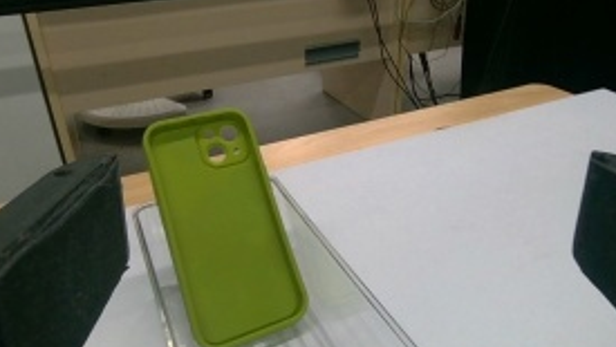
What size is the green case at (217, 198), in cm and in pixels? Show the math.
Actual size ≈ 15.5 cm
Edge pixels: (195, 114), (256, 339)
Size in the image = √((256 - 195)² + (339 - 114)²) = 233 px
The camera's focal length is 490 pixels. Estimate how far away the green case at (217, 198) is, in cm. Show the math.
Distance = focal length · actual size / size in the image = 490 · 15.5 / 233 = 32.6 cm
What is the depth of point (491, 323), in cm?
31.9
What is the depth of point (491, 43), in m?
1.525
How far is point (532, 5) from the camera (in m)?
1.403
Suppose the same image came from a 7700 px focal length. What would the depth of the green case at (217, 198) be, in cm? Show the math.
Distance = focal length · actual size / size in the image = 7700 · 15.5 / 233 = 512.2 cm
